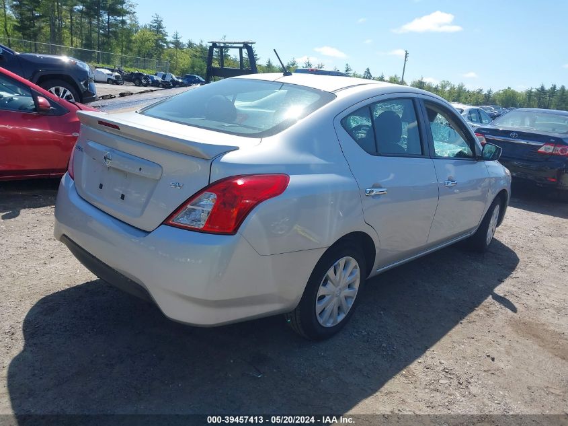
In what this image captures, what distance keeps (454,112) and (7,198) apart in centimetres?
485

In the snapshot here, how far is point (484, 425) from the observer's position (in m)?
2.55

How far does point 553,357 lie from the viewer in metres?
3.35

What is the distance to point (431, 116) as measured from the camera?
159 inches

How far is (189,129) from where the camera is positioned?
2840 millimetres

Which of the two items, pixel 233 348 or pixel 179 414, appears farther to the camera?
pixel 233 348

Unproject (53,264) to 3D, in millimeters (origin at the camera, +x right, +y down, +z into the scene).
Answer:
(-1861, 418, 3852)

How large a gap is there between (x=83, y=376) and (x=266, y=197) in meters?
1.37

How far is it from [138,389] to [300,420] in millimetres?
857

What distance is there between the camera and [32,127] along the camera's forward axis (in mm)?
5324

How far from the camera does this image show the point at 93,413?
90.1 inches

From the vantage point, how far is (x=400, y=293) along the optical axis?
13.5 ft

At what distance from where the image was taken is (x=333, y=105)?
3.07 metres

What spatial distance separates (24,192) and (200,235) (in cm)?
428

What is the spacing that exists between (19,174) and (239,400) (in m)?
4.18

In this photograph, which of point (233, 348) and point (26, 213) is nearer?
point (233, 348)

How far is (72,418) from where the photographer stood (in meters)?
2.24

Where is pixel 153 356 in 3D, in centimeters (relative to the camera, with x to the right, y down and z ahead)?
(-76, 84, 279)

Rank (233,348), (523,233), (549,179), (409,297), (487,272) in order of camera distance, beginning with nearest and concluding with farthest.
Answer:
(233,348), (409,297), (487,272), (523,233), (549,179)

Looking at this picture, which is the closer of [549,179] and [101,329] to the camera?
[101,329]

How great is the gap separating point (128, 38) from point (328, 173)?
84.9m

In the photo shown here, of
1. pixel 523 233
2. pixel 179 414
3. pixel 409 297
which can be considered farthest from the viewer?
pixel 523 233

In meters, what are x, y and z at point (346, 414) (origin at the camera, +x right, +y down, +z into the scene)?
(0.33, 1.05, 2.49)
